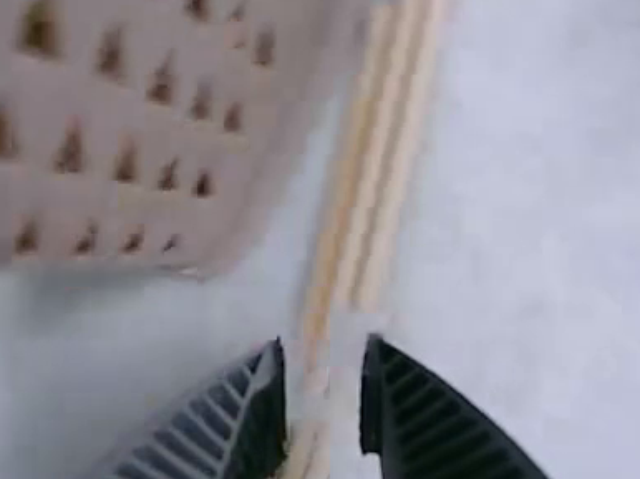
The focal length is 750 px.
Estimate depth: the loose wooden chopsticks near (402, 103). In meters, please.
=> 0.19 m
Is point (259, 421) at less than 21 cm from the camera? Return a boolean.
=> true
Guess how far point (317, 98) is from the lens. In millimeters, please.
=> 193 mm
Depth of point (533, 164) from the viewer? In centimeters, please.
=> 18 cm
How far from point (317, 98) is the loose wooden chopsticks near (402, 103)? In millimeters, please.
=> 22 mm
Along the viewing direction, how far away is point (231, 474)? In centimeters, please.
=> 10 cm
